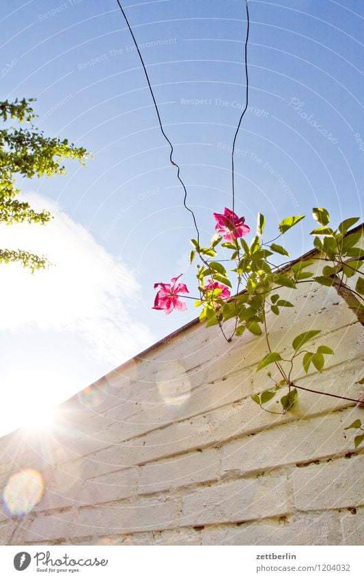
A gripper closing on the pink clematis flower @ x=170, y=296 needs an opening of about 0.104 m.
